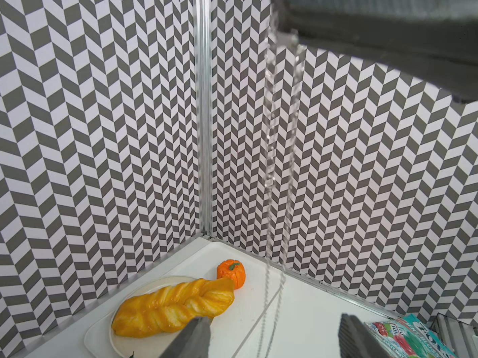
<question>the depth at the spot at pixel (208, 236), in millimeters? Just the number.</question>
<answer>750</answer>
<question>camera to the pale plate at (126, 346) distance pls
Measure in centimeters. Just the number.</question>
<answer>41.9</answer>
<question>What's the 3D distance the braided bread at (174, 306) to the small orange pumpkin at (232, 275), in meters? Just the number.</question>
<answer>0.138</answer>
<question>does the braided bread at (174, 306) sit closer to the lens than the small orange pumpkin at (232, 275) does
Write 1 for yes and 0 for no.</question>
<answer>1</answer>
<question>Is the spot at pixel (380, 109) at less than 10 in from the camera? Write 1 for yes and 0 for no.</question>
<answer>0</answer>
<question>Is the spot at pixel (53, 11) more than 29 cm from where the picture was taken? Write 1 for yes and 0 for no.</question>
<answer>1</answer>
